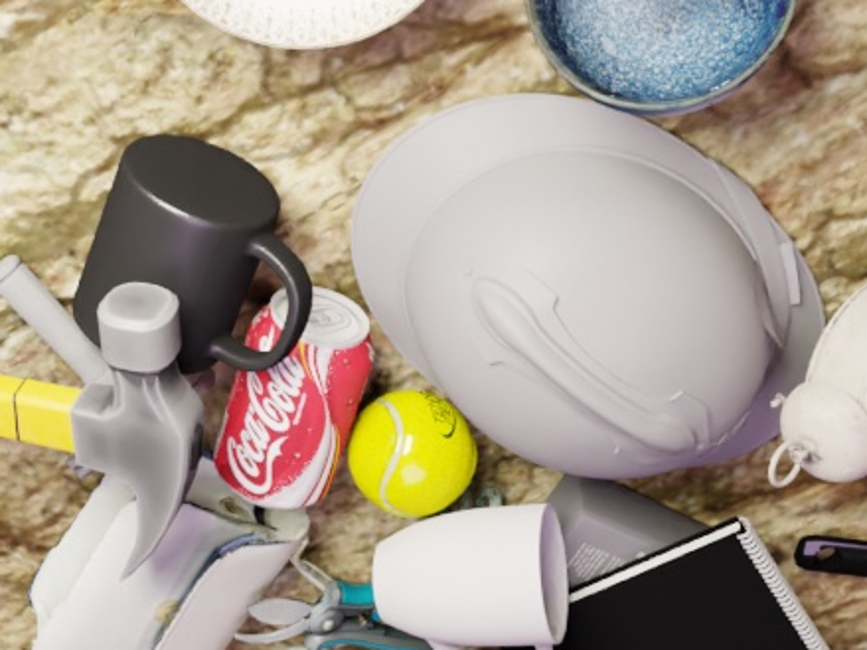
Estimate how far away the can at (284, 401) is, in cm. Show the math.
Opposite edges: (325, 289), (267, 508)
Actual size: about 11.5 cm
Size in pixels = sqrt((325 - 267)^2 + (508 - 289)^2) = 227 px
Focal length: about 1810 px
Distance from the camera = focal length * actual size / size in pixels = 1810 * 11.5 / 227 = 91.7 cm
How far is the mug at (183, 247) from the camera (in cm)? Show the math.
Opposite edges: (191, 138), (191, 374)
Actual size: about 11.2 cm
Size in pixels = 374 - 138 = 236 px
Distance from the camera = focal length * actual size / size in pixels = 1810 * 11.2 / 236 = 85.9 cm
